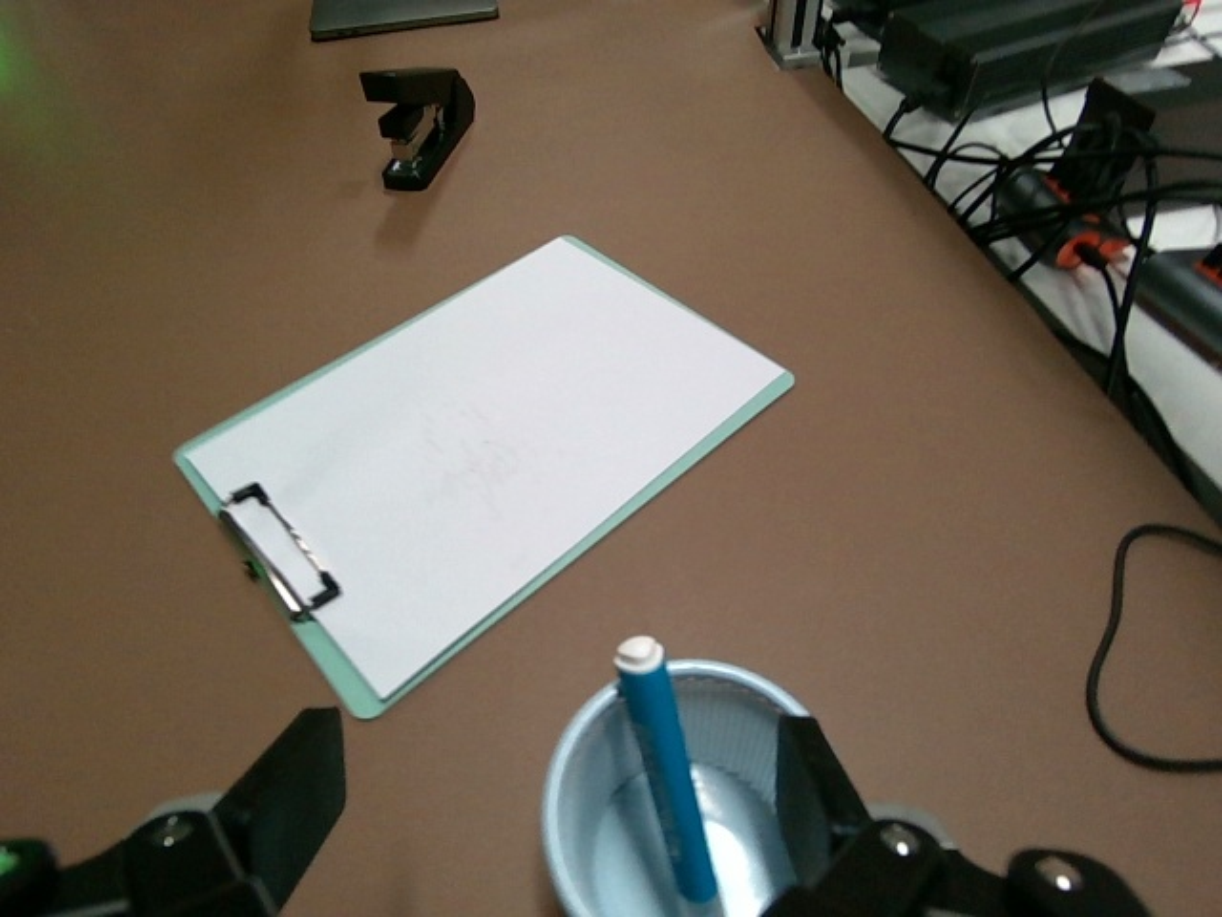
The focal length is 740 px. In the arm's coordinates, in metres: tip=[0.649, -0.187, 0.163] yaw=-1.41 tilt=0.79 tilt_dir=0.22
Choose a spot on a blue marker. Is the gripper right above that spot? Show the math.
Blue marker: pixel (667, 795)
Where the gripper would land: (612, 859)
Error right in the image: about 0.022 m
Error up in the image: about 0.008 m
Image right, in the arm's axes = (cos(yaw), sin(yaw)) = (cos(-1.41), sin(-1.41)) = (0.160, -0.987)
Image up, in the arm's axes = (-sin(yaw), cos(yaw)) = (0.987, 0.160)
Move = error right * image right + error up * image up = 0.022 * (0.160, -0.987) + 0.008 * (0.987, 0.160) = (0.011, -0.020) m
New position = tip + move = (0.649, -0.187) + (0.011, -0.020) = (0.660, -0.207) m
Distance to move = sqrt(0.011^2 + (-0.020)^2) = 0.023 m
Lined up (within 0.02 m)? 0.023 >= 0.02, so no
